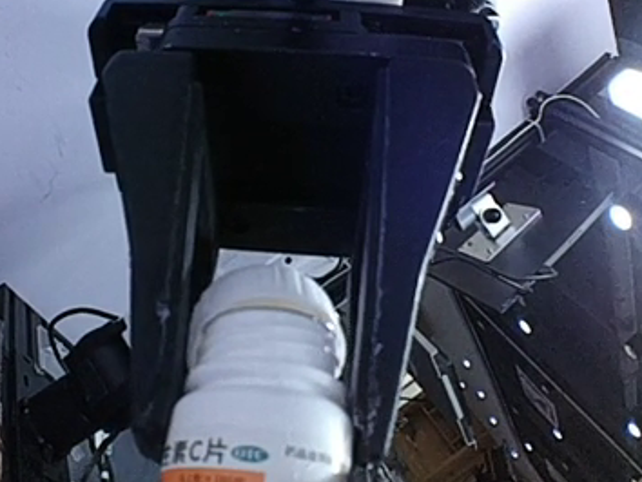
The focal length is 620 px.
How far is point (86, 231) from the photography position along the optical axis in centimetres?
69.4

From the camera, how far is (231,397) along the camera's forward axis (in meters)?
0.096

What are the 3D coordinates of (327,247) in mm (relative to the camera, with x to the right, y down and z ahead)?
(2, 2, 173)

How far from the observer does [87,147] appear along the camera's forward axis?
2.109 ft

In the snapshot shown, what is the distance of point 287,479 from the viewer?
88 mm

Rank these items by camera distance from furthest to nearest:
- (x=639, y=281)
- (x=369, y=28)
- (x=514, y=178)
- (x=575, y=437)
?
1. (x=575, y=437)
2. (x=639, y=281)
3. (x=514, y=178)
4. (x=369, y=28)

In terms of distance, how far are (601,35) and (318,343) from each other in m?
0.936

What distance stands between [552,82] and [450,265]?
314mm

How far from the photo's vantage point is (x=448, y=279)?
2.861ft

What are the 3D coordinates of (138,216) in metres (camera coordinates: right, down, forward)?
(-0.034, -0.004, 0.114)

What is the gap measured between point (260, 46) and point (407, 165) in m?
0.041

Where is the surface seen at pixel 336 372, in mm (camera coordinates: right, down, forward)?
(3, 23, 108)

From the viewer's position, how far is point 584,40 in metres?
0.857

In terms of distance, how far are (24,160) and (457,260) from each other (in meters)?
0.572

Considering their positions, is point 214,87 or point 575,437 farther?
point 575,437

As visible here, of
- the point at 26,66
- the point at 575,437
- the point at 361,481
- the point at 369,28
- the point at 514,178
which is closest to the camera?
the point at 361,481

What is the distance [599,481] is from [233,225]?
6.037m

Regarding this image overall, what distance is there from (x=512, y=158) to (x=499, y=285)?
22.8cm

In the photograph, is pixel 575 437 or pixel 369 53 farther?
pixel 575 437

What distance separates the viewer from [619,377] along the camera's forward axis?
464.5 cm

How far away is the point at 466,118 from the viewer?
125 millimetres

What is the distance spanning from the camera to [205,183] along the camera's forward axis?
137 millimetres

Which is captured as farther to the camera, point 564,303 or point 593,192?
point 564,303
